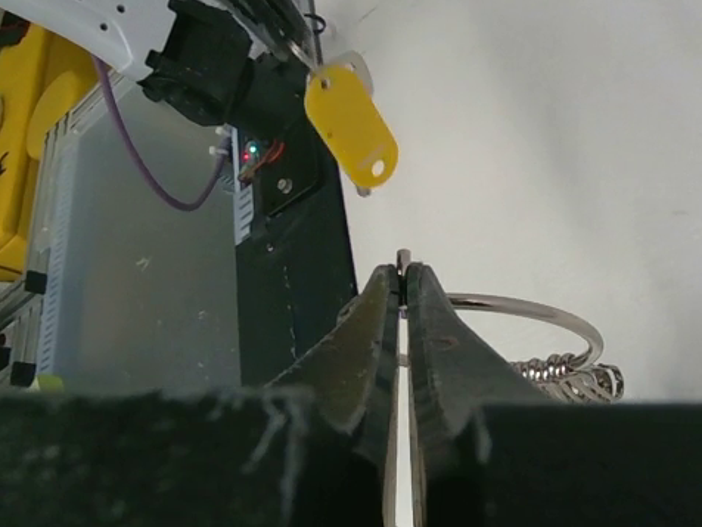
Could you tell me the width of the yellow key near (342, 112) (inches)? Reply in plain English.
For the yellow key near (342, 112), the width is 0.9 inches.
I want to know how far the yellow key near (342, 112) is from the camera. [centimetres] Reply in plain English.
The yellow key near (342, 112) has a depth from the camera of 21.0 centimetres.
